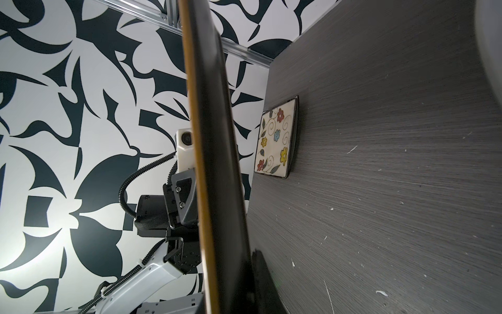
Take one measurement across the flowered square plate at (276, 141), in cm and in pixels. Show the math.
Real span ≈ 21.4 cm
Edges: (271, 175), (283, 102)
Span in pixels = √((283 - 271)² + (175 - 102)²) = 74 px
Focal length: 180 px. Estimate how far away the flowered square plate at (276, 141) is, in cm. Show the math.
Distance from the camera = focal length · real span / span in pixels = 180 · 21.4 / 74 = 52.1 cm
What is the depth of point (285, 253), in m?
0.471
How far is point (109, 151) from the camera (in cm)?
62.2
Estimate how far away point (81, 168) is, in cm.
59.7
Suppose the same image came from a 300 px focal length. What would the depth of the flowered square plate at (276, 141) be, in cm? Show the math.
Distance from the camera = focal length · real span / span in pixels = 300 · 21.4 / 74 = 86.8 cm
